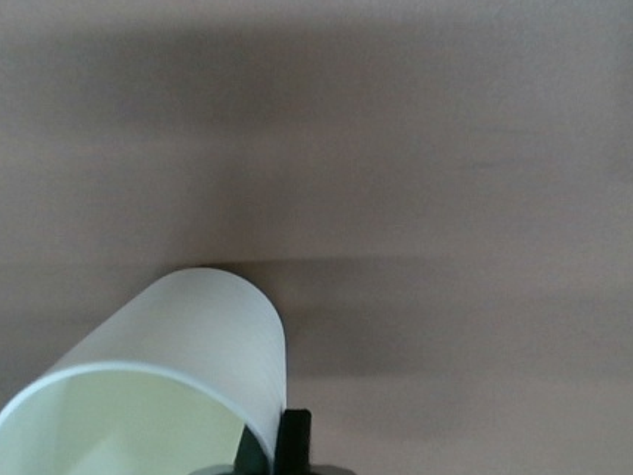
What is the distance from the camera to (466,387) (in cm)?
20.8

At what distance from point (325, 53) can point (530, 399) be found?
143 millimetres

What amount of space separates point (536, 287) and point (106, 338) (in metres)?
0.136

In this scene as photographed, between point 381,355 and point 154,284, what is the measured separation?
0.275ft

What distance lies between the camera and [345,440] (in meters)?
0.222

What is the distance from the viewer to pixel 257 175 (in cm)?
18.4

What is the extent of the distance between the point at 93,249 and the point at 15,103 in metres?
0.054

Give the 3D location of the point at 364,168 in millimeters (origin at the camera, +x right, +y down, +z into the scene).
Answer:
(15, -22, 180)

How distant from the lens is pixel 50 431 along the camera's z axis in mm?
166

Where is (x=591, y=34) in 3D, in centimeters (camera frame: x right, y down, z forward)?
(7.8, -5.8, 16.0)

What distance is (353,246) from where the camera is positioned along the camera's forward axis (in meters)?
0.191

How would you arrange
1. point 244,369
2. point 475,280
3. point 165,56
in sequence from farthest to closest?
1. point 475,280
2. point 165,56
3. point 244,369

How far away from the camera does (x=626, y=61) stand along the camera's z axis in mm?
162

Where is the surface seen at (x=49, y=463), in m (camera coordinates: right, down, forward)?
(-0.077, 0.066, 0.164)

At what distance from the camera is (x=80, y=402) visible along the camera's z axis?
0.581ft

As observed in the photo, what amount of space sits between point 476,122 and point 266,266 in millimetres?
83

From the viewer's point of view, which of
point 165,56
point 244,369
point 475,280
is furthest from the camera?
point 475,280

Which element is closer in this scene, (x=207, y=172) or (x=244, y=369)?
(x=244, y=369)

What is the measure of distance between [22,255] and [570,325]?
0.194 m

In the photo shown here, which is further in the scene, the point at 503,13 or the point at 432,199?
the point at 432,199

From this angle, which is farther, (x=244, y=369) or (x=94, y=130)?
(x=94, y=130)

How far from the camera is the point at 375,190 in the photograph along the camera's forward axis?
183mm

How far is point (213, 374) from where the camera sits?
5.54 inches
